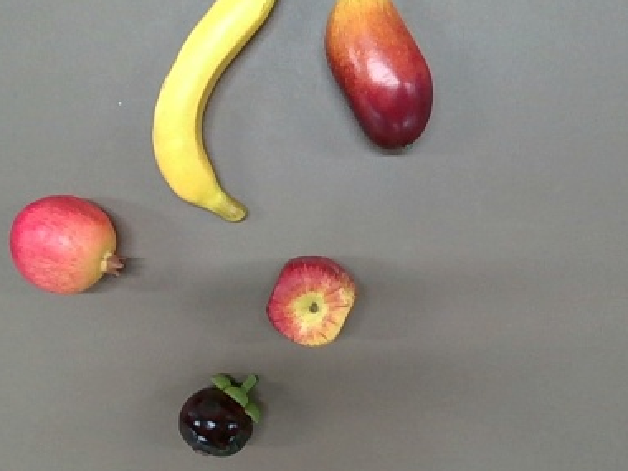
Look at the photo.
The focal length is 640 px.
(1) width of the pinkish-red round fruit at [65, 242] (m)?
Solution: 0.078 m
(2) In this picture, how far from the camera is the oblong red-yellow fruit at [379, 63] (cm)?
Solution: 45.1 cm
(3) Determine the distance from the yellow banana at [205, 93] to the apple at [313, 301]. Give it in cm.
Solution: 17.8 cm
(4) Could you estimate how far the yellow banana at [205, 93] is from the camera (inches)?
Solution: 19.2 in
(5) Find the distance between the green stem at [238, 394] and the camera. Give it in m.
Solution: 0.534 m
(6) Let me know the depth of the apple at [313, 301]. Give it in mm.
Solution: 482 mm
